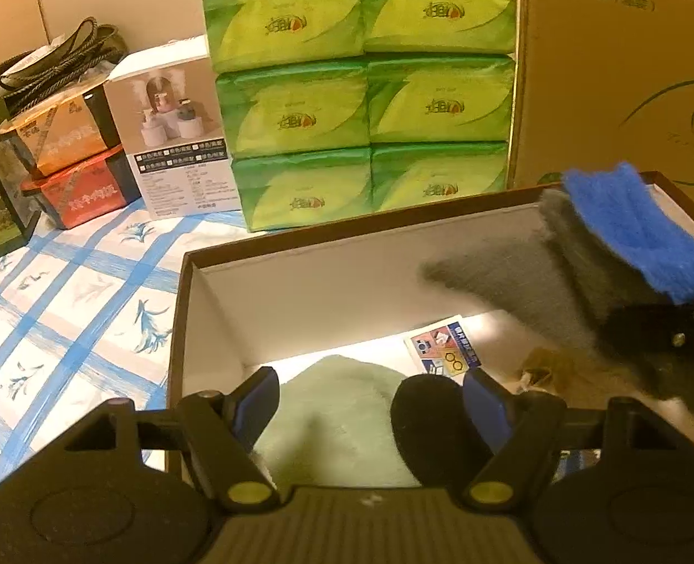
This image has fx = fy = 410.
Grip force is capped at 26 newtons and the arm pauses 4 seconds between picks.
Is the open box near x=327, y=278 in front of the pale green soft cloth near x=327, y=421, as seen from the camera?
nope

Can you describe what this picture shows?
A gripper reaches over an open box holding soft items and a small printed card, with stacked green packs and other boxes behind it on a blue and white tablecloth.

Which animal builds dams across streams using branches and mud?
The beaver

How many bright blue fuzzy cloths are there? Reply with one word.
One

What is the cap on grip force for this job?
The grip force is capped at 26 newtons.

What's the straight distance from the open box near x=327, y=278 over to the big cardboard carton near x=671, y=89? I need it in inches. A rough figure will do. Say it as you would aloud.
thirteen inches

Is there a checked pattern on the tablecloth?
Yes, the tablecloth has a blue and white checked pattern.

